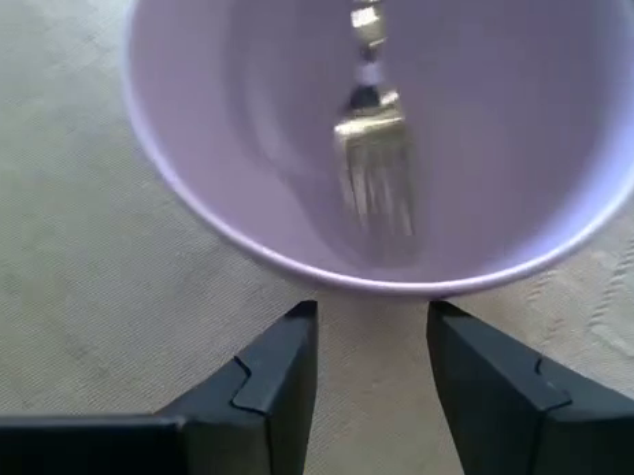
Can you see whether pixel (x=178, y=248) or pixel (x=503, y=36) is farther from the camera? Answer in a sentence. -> Of the two, pixel (x=178, y=248) and pixel (x=503, y=36), the farther is pixel (x=178, y=248).
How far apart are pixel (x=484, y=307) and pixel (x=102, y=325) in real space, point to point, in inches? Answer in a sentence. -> The Euclidean distance from pixel (x=484, y=307) to pixel (x=102, y=325) measures 5.8 inches.
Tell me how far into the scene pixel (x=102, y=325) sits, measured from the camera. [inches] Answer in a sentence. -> Pixel (x=102, y=325) lies at roughly 6.7 inches from the camera.
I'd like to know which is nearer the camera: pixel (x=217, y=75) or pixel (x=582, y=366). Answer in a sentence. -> Between pixel (x=582, y=366) and pixel (x=217, y=75), the nearer to the camera turns out to be pixel (x=217, y=75).
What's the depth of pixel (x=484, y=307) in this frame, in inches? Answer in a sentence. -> Measured from the camera, pixel (x=484, y=307) is 6.9 inches away.
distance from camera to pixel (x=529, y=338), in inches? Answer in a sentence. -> Looking through the camera, pixel (x=529, y=338) is about 6.7 inches away.
